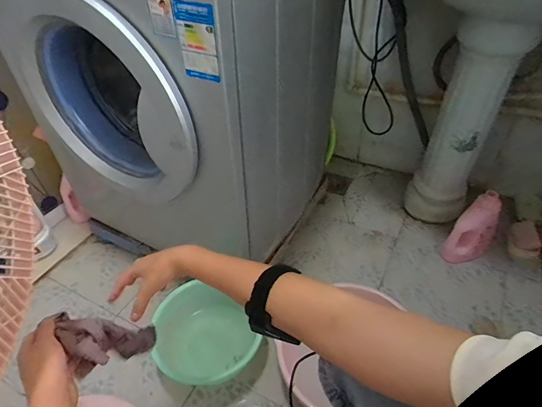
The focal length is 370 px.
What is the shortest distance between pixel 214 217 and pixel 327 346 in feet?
1.658

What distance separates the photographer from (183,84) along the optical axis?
0.574 metres

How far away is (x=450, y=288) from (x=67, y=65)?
3.627ft

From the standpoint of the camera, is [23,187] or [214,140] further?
[214,140]

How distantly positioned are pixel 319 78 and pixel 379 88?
28.8 cm

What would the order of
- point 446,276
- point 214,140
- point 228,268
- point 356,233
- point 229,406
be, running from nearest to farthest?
point 228,268 < point 214,140 < point 229,406 < point 446,276 < point 356,233

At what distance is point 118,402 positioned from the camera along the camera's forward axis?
0.789 m

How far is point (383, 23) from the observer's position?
3.403 feet

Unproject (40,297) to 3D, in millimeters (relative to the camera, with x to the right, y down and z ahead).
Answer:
(-659, 267, 1045)

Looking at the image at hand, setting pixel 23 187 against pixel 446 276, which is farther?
pixel 446 276

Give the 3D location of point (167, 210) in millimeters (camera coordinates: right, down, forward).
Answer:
(-242, 16, 856)

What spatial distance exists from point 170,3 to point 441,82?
874mm

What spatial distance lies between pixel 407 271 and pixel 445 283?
0.107 meters

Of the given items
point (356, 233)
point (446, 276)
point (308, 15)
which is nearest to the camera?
point (308, 15)

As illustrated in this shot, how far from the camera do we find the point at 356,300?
350 millimetres

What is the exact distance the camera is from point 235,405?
79.7cm

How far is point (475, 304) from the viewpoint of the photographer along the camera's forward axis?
0.985 m

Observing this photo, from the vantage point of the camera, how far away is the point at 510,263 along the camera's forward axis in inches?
41.58

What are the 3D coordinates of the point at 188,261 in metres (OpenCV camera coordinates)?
(-0.103, 0.072, 0.455)

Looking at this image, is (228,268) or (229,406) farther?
(229,406)

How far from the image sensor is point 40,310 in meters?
1.029

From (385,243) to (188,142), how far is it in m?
0.749

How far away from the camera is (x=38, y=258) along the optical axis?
3.642 feet
